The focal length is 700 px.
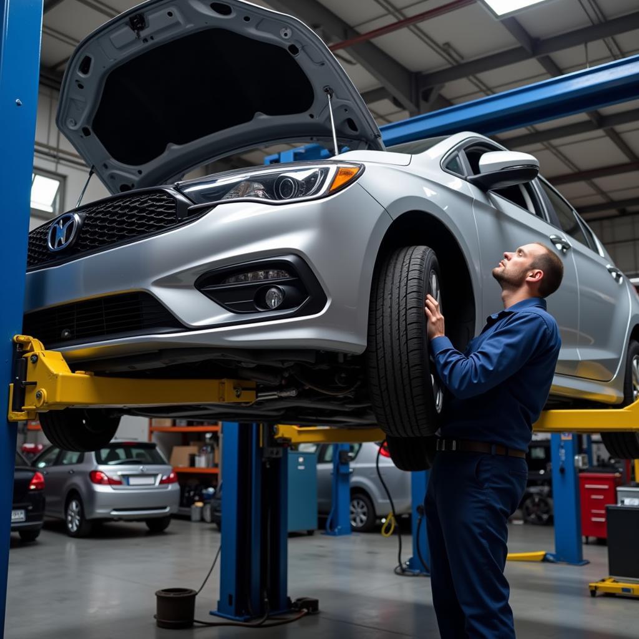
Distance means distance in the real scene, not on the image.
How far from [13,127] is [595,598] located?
537 cm

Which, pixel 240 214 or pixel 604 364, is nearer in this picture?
pixel 240 214

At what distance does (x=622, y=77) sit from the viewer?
3.64 meters

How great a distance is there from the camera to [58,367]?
2.05 m

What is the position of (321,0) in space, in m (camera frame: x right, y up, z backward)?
(0.03, 3.95, -8.66)

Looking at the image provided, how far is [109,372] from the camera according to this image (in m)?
2.43

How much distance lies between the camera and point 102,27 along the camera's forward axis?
2539mm

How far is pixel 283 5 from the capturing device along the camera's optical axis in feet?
26.9

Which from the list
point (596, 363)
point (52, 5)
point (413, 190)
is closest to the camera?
point (413, 190)

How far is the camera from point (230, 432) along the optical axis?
475 cm

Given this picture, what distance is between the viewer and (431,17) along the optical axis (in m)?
8.76

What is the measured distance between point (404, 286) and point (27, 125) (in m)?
1.25

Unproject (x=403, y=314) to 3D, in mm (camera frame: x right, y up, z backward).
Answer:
(261, 16, -2174)

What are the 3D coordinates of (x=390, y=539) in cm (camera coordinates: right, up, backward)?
(93, -285, -907)

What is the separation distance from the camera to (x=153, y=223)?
2.16 metres

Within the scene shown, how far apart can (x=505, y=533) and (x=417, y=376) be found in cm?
61

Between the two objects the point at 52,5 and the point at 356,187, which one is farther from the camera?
the point at 52,5

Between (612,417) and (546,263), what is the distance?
115 centimetres

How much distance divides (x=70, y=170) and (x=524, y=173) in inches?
412

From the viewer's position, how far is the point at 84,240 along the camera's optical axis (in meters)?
2.31

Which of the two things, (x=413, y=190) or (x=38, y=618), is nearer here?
(x=413, y=190)

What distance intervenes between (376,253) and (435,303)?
26 centimetres

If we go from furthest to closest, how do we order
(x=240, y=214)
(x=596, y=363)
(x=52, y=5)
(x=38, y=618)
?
1. (x=52, y=5)
2. (x=38, y=618)
3. (x=596, y=363)
4. (x=240, y=214)
